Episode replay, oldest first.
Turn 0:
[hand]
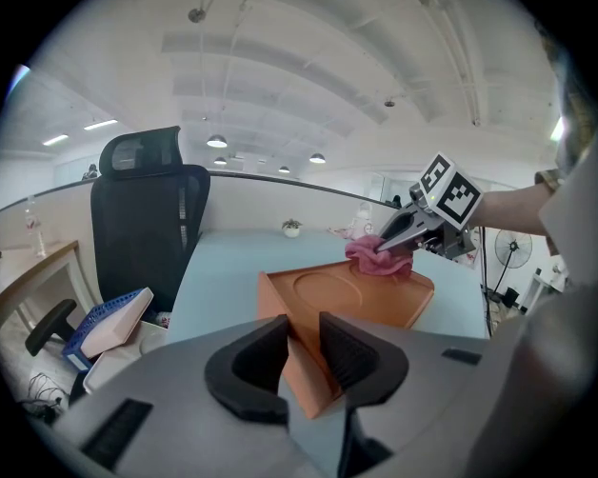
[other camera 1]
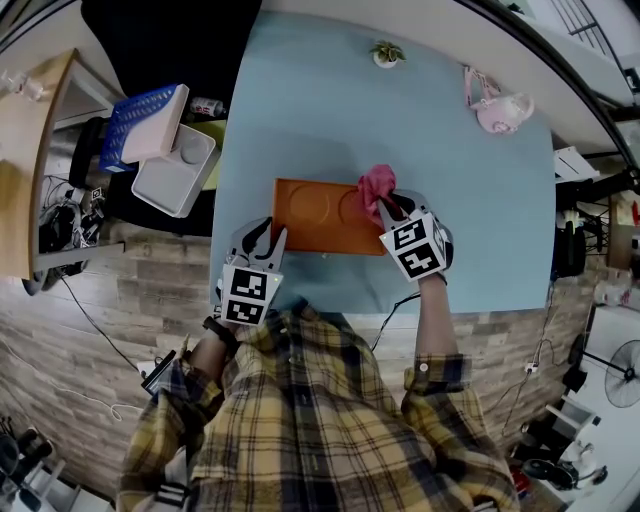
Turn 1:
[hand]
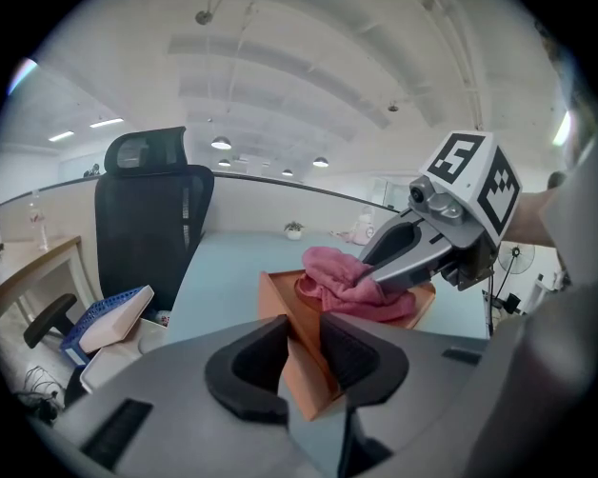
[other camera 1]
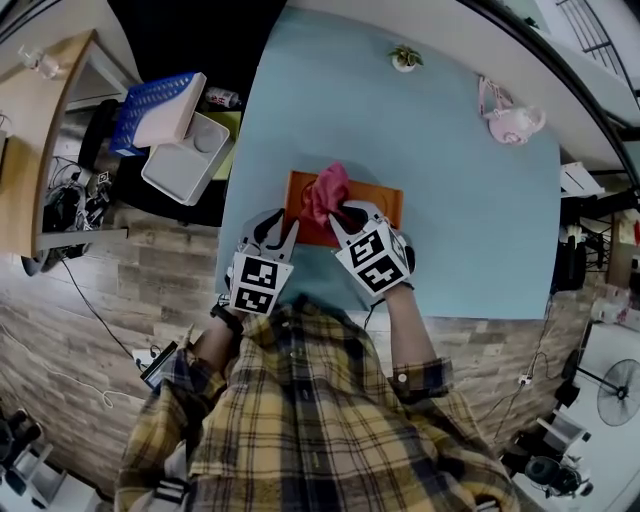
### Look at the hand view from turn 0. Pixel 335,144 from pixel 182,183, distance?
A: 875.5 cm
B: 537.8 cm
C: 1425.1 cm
B: 537.8 cm

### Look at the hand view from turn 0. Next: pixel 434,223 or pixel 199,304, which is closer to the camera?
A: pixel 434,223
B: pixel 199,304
A: pixel 434,223

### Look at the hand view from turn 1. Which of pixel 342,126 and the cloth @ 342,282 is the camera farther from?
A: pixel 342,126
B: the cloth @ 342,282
A: pixel 342,126

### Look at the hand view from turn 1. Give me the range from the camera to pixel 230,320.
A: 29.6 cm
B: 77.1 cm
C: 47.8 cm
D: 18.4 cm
D: 18.4 cm

